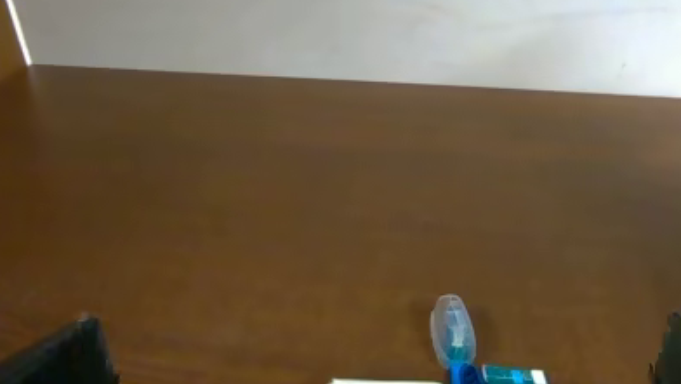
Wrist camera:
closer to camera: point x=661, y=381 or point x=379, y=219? Point x=661, y=381
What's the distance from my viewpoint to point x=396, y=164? 0.483 metres
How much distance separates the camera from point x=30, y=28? 0.707 metres
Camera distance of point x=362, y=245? 0.394 metres
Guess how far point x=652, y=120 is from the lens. 0.524 metres
